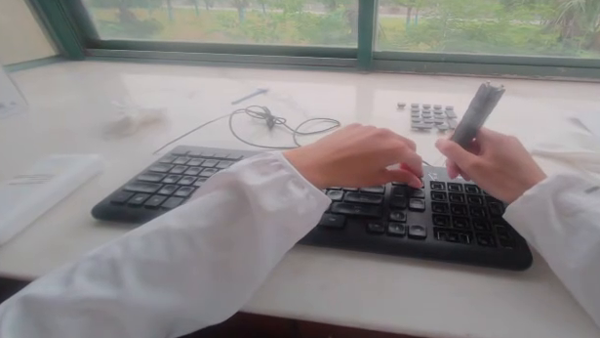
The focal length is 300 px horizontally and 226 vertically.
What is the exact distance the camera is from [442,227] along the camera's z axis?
29.2 centimetres

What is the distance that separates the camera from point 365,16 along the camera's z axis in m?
0.66

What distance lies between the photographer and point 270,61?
0.89 meters

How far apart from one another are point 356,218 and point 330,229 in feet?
0.09

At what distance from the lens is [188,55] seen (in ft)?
3.19

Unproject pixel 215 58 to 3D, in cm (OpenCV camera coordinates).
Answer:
(-26.6, -45.7, 94.4)

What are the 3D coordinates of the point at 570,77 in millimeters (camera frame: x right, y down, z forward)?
(729, -310, 650)

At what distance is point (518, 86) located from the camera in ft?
2.14

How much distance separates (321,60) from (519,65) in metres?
0.56

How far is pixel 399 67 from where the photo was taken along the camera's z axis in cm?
75.9

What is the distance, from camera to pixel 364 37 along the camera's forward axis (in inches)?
27.93

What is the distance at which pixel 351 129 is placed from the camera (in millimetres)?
299

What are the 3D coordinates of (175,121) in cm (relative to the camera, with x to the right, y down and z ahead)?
(-21.3, -11.3, 57.2)

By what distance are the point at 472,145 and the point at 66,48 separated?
126.6 cm

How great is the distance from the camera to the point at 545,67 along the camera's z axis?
65.4cm

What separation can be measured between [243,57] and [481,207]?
864 millimetres

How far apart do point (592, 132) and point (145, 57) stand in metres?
1.23

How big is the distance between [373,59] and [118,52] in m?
0.84
